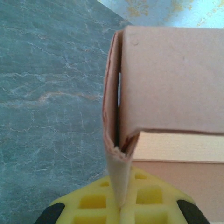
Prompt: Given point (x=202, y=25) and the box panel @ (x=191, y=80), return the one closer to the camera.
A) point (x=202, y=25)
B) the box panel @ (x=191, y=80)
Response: B)

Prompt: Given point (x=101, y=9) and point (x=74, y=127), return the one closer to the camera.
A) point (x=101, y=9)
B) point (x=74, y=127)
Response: B)

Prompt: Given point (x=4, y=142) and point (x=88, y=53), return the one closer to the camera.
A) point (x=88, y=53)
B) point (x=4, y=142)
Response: B)

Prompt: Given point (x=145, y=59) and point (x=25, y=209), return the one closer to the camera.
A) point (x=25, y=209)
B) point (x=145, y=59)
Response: B)

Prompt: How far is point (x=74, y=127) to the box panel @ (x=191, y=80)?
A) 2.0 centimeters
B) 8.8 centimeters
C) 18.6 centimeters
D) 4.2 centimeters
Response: C)

